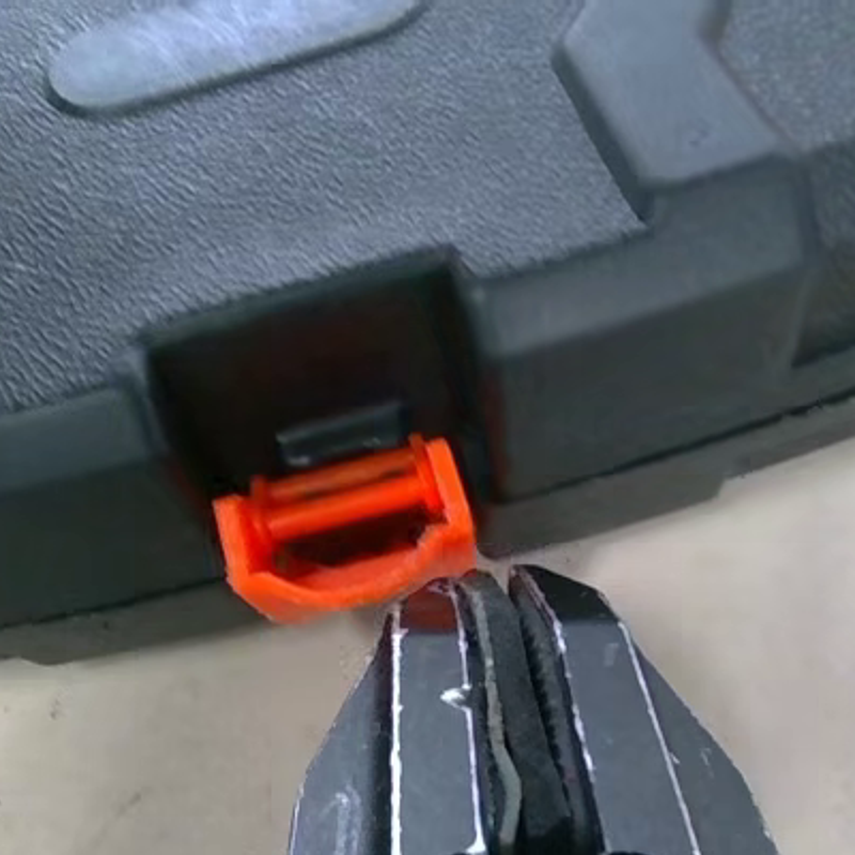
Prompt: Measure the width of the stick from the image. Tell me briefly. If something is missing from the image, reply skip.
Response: skip

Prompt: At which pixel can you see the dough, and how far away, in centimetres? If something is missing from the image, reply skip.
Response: skip

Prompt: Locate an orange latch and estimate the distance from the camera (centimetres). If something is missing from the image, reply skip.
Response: 347,522, 8.4 cm

